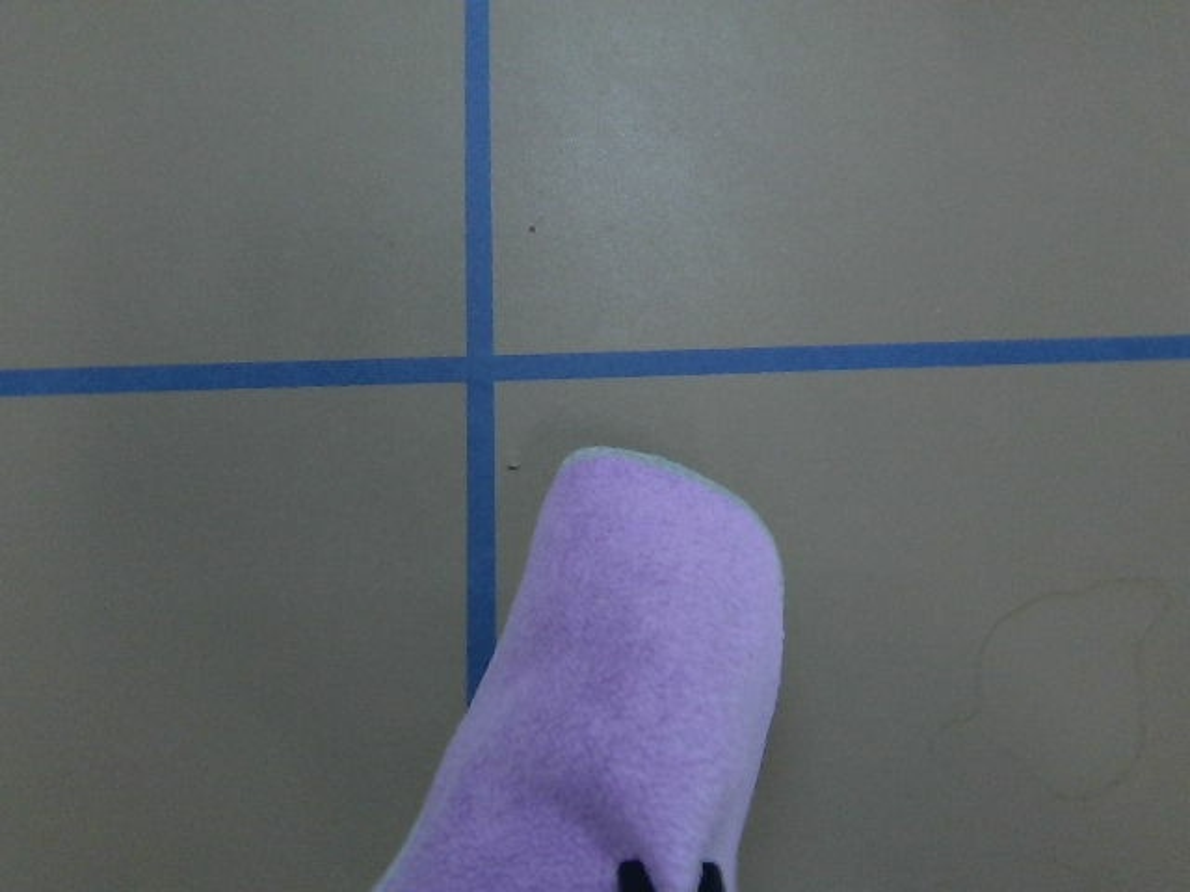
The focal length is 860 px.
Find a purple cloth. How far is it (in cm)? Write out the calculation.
Position in the image: (592, 734)
Endpoints: (491, 662), (755, 776)
Apparent size = sqrt((755 - 491)^2 + (776 - 662)^2) = 288 px
True size: about 7.8 cm
Distance from the camera = focal length * true size / apparent size = 860 * 7.8 / 288 = 23.3 cm
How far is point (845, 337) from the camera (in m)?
0.33
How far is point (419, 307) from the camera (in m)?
0.32
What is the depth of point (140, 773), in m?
0.28
